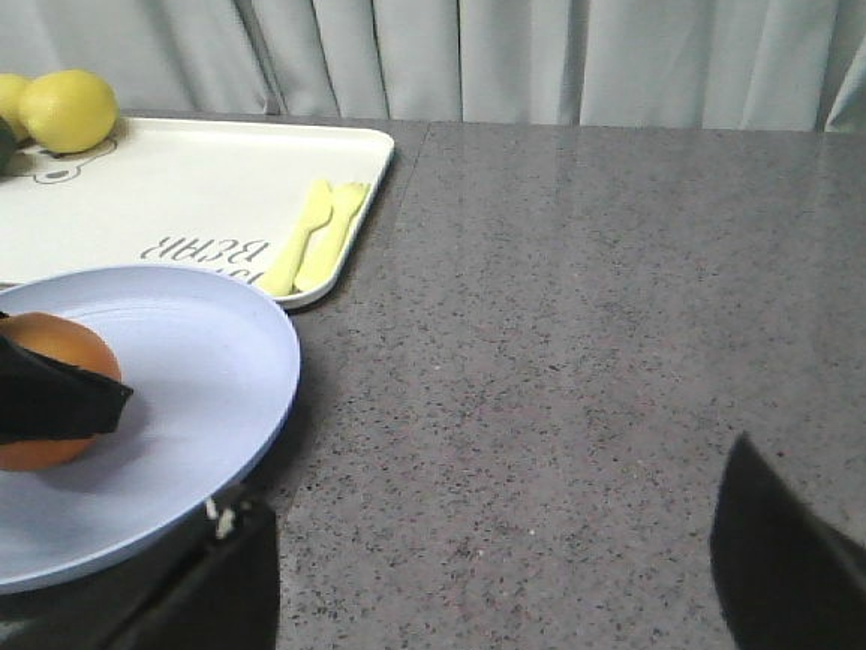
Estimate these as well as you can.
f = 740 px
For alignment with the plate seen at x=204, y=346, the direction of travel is left.
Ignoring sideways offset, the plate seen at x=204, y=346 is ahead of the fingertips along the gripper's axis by 12 in.
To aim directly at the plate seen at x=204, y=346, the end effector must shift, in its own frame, down.
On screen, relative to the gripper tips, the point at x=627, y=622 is lower.
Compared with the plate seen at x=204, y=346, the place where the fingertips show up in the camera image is lower.
